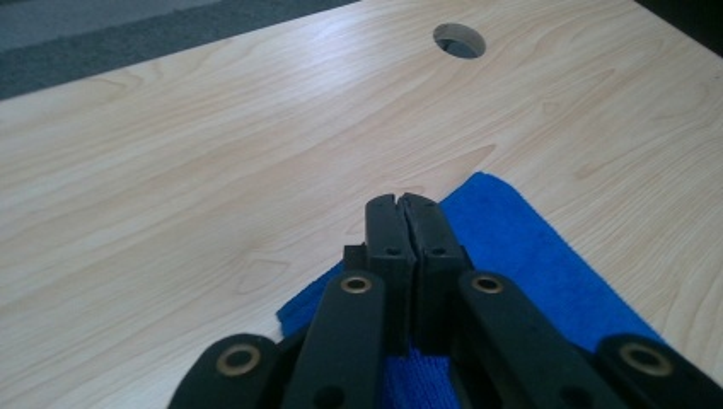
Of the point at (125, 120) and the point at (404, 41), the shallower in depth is the point at (125, 120).
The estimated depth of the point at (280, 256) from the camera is 8 inches.
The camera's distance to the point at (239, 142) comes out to 9 inches.
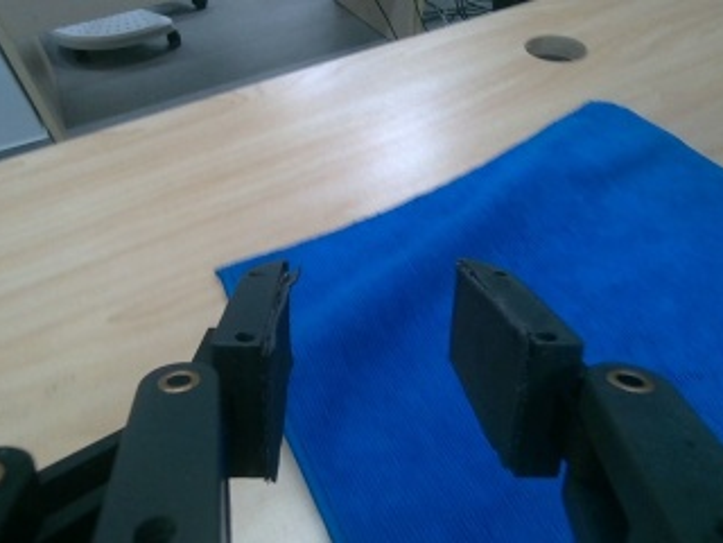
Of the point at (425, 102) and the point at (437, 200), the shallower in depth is the point at (437, 200).
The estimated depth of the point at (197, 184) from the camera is 12 inches.
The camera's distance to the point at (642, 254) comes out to 10 inches.
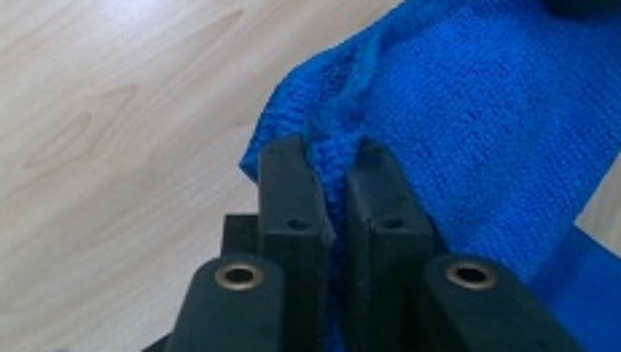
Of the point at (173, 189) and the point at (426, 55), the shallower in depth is the point at (426, 55).
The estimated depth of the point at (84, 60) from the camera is 11 inches.
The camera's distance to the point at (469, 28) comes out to 6 inches.
